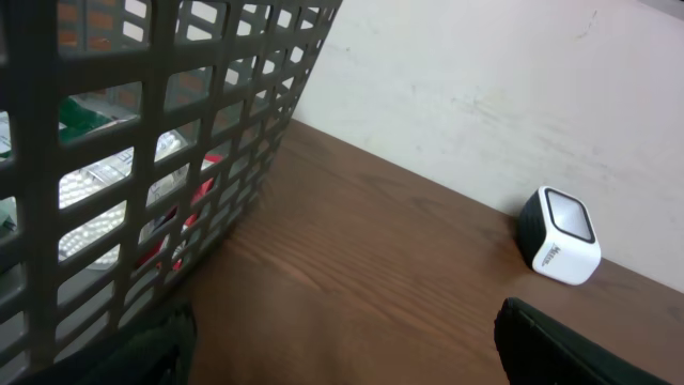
> left/right distance from the fingertips to the gray basket near column 186, row 65
left 5 cm
> Forward gap along the tool axis between gripper tips and the gray basket near column 186, row 65?
roughly 5 cm
> In the camera's picture, would you move the gripper up or down to point at the gray basket near column 186, row 65?
up
